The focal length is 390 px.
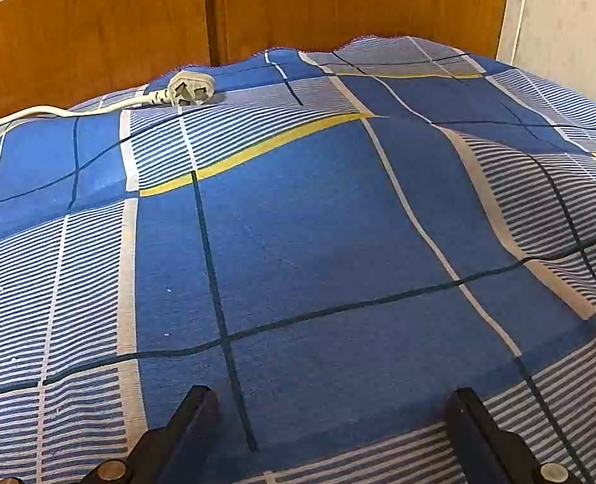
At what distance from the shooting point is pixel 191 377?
12.1cm

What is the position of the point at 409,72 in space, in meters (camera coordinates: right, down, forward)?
(0.108, -0.173, 0.356)

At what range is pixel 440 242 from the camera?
0.551 ft

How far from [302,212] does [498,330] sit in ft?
0.33

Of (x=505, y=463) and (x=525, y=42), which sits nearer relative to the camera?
(x=505, y=463)

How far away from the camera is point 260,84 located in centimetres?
32.5

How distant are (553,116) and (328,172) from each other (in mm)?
262

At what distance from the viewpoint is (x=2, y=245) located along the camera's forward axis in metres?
0.18

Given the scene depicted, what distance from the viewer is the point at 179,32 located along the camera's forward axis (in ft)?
1.17

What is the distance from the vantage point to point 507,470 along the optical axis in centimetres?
6.3

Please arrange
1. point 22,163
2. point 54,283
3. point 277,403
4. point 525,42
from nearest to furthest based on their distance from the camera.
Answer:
point 277,403
point 54,283
point 22,163
point 525,42

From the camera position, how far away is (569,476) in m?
0.06

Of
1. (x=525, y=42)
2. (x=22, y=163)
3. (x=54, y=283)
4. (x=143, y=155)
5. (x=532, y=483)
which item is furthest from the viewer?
(x=525, y=42)

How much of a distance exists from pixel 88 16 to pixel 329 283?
376mm

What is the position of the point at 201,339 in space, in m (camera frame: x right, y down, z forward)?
(-0.035, 0.034, 0.133)

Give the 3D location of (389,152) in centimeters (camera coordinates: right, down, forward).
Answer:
(4.5, -4.6, 19.1)

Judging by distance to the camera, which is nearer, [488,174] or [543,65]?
[488,174]

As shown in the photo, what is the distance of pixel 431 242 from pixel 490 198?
43 mm

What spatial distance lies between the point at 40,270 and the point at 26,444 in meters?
0.09

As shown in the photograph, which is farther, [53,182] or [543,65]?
[543,65]

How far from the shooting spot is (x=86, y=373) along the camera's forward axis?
0.398ft

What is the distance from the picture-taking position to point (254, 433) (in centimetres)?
10.6

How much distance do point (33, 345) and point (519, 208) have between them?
230mm
